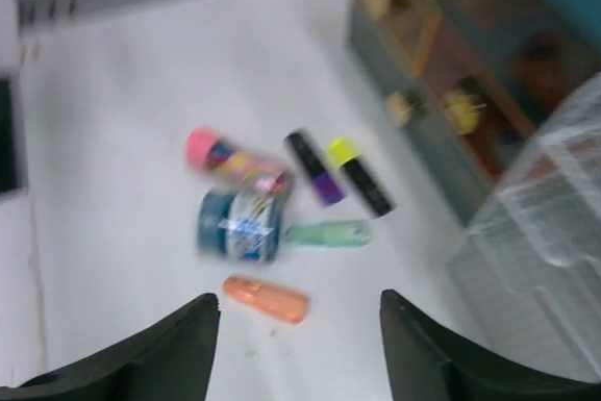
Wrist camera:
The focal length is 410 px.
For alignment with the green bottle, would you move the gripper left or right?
For the green bottle, it's right.
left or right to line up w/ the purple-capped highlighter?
Right!
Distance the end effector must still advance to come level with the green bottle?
Around 8.0 inches forward.
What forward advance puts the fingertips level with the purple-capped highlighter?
I'd say 10.0 inches.
